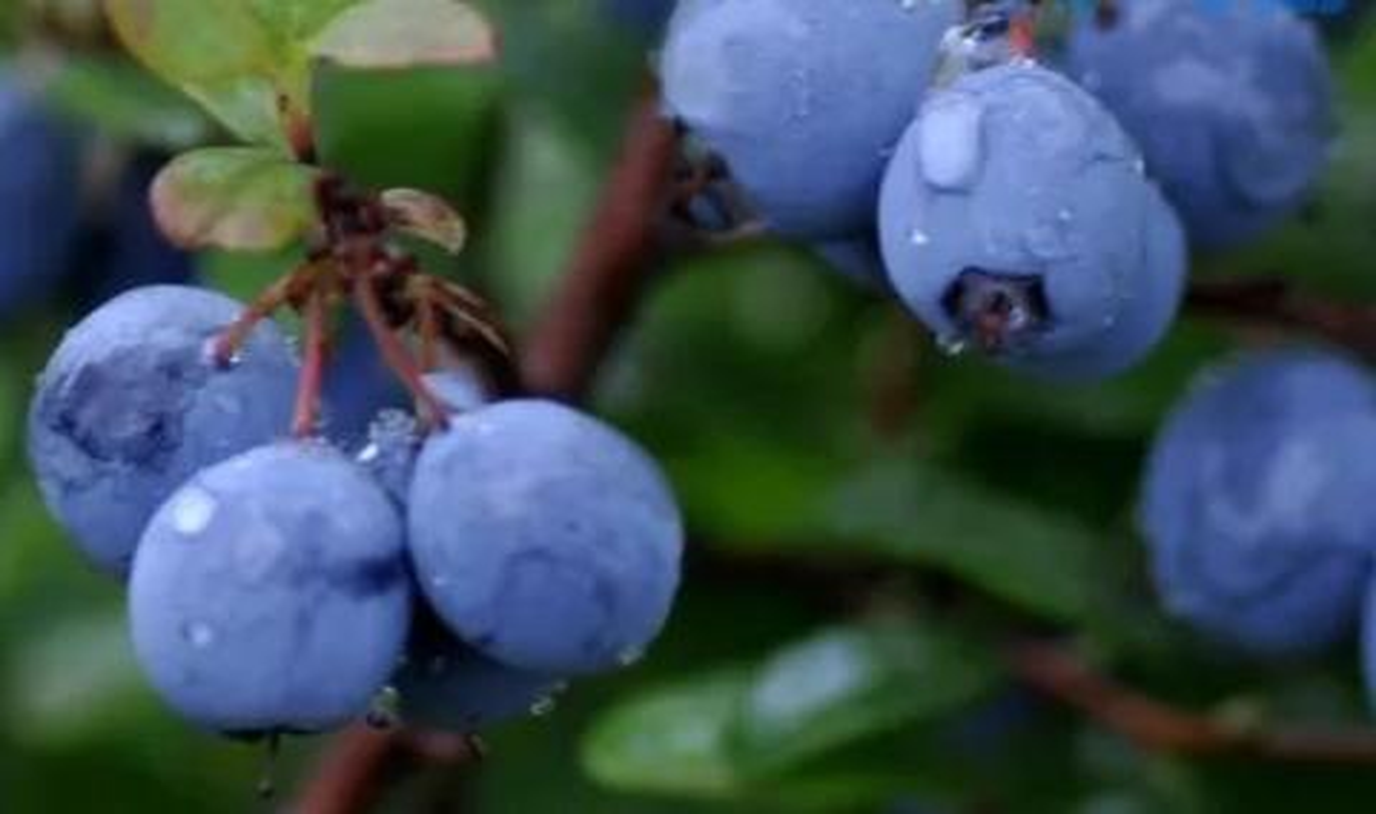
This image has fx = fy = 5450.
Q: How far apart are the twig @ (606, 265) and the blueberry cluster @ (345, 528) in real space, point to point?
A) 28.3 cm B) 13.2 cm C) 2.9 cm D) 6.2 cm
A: D)
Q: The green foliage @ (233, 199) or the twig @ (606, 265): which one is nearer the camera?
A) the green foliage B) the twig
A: A)
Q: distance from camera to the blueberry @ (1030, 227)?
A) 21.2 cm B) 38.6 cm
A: A)
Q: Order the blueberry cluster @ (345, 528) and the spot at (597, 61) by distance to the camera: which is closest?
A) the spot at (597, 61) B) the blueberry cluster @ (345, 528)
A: B)
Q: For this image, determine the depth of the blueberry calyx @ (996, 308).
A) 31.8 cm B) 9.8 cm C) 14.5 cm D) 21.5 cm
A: D)
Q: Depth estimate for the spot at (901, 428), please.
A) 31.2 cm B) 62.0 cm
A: A)
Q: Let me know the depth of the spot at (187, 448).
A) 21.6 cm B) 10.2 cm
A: A)
